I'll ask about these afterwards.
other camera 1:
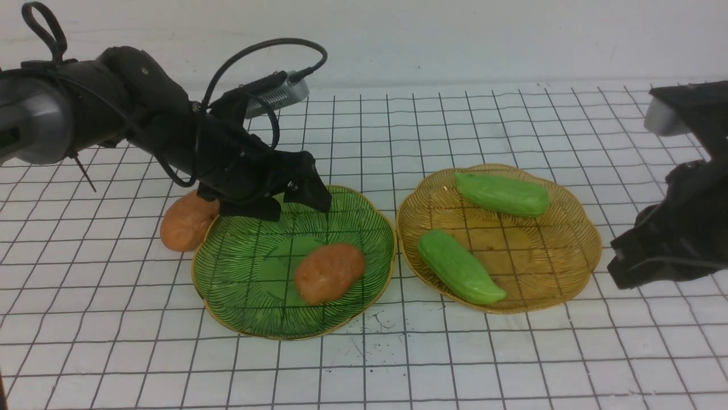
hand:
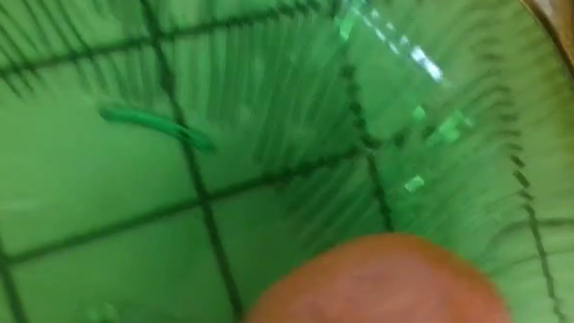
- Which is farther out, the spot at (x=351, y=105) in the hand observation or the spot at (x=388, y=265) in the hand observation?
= spot at (x=351, y=105) in the hand observation
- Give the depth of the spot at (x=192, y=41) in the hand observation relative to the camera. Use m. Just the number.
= 0.217
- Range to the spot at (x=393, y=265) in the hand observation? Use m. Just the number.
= 0.185
